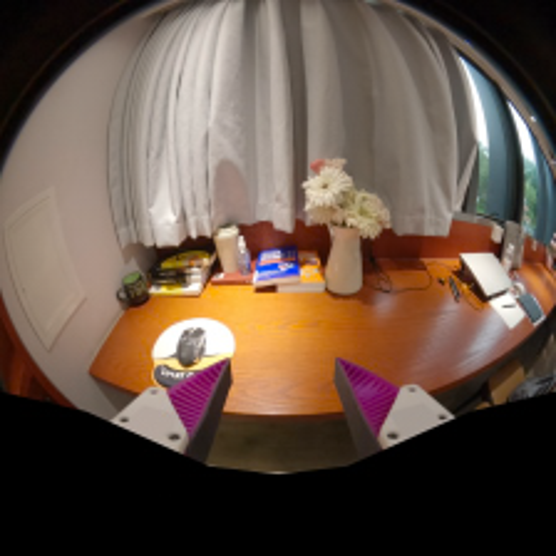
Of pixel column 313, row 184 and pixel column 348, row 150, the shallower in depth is pixel column 313, row 184.
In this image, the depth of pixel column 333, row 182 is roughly 474 mm.
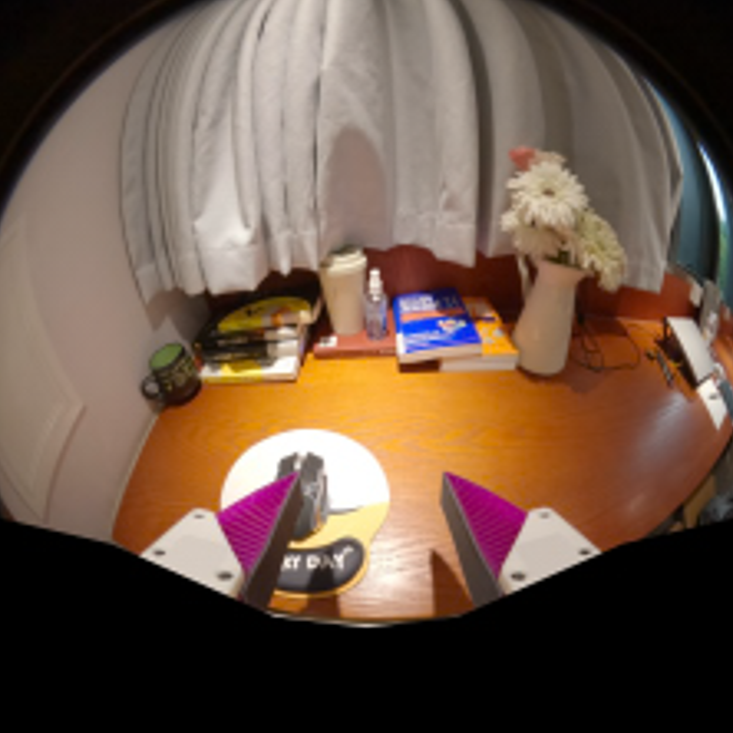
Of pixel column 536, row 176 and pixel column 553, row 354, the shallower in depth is pixel column 536, row 176.
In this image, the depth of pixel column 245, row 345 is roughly 527 mm.
